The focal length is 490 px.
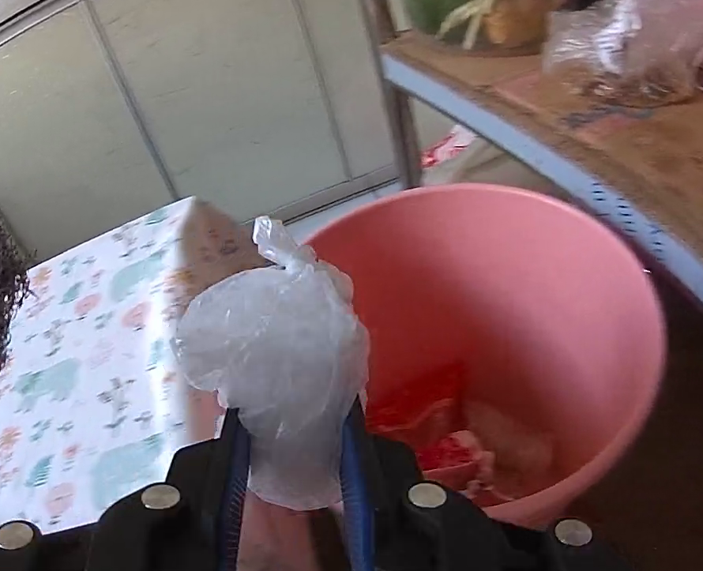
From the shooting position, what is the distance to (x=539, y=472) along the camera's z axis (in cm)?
35.9

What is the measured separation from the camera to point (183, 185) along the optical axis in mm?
1042

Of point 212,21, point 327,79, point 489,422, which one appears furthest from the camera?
point 327,79

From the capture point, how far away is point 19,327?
0.338 m

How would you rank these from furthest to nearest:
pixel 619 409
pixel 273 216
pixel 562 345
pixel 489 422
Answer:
1. pixel 273 216
2. pixel 489 422
3. pixel 562 345
4. pixel 619 409

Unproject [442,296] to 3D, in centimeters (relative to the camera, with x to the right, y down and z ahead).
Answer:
(7.0, 0.8, 36.9)

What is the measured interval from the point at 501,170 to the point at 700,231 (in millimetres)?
365

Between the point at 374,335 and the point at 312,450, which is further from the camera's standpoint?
the point at 374,335

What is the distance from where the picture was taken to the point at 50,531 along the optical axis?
19.9cm

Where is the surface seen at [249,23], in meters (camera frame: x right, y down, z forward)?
(-0.196, -0.538, 0.875)

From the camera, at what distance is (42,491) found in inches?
8.60

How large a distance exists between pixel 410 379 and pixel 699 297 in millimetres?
250

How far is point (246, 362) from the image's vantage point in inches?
4.09

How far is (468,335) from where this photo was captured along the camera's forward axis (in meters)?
0.390

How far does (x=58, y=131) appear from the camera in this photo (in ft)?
2.796

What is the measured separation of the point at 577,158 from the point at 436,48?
23.9 cm

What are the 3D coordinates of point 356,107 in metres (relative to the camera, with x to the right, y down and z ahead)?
(0.019, -0.411, 1.077)

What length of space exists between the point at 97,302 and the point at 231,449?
29.6 cm

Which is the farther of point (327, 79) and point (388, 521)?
point (327, 79)

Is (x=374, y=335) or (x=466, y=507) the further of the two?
(x=374, y=335)

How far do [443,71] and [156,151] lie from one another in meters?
0.755

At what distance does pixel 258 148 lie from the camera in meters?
1.056

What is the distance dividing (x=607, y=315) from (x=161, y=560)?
0.277 metres
